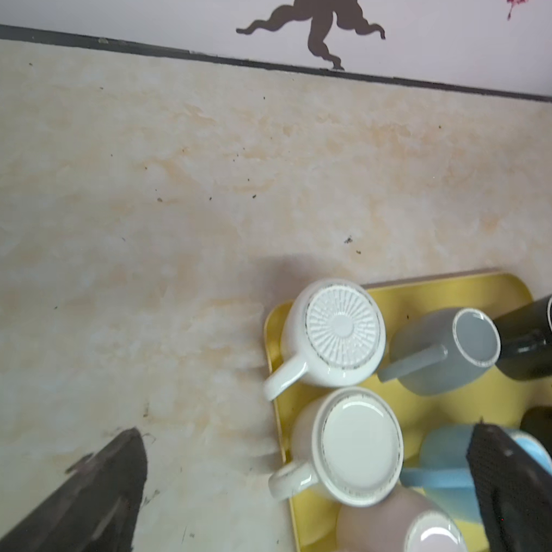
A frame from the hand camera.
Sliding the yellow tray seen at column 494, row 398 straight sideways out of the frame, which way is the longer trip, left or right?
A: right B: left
B
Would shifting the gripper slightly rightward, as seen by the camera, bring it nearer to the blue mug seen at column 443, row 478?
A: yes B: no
A
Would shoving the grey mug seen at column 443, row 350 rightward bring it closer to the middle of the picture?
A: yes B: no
B
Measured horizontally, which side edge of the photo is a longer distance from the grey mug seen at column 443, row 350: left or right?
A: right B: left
B
